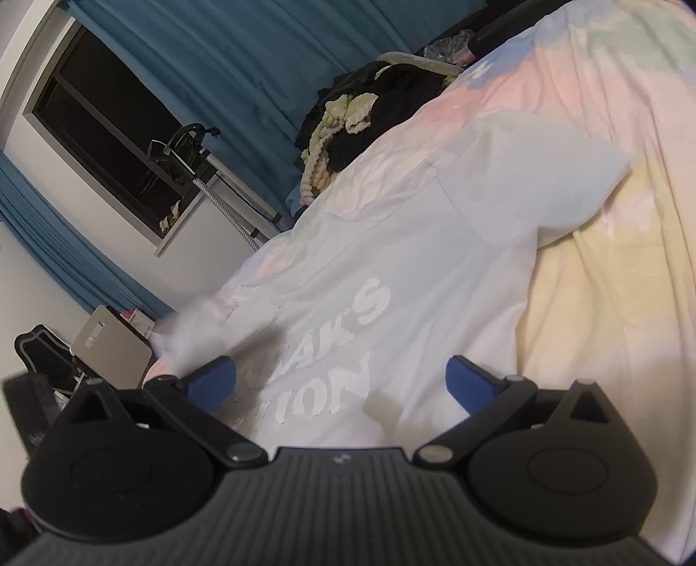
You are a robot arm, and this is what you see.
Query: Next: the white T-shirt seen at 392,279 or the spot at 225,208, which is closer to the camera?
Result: white T-shirt seen at 392,279
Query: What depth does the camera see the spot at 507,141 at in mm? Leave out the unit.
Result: 250
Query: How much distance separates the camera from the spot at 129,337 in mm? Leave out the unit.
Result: 1214
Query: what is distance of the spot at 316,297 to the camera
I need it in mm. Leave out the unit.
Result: 367
